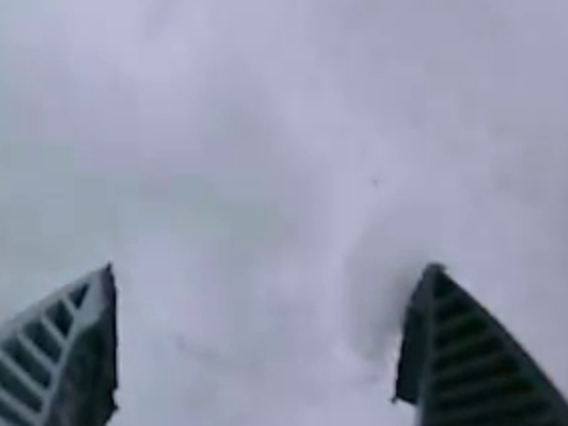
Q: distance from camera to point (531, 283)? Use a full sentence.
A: The camera is separated from point (531, 283) by 5.9 inches.
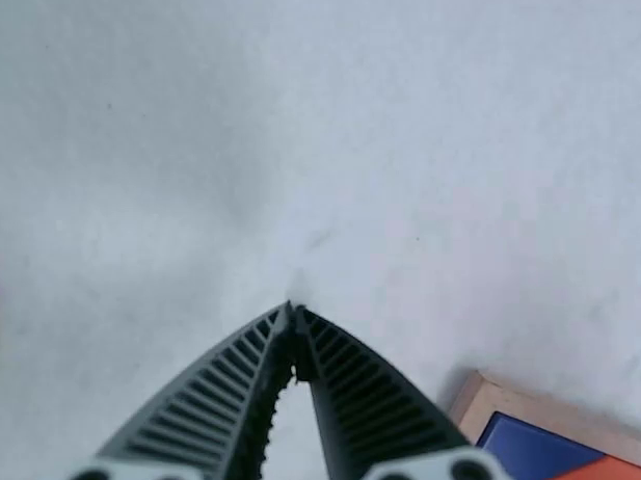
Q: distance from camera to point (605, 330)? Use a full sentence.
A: The camera is separated from point (605, 330) by 6.6 inches.
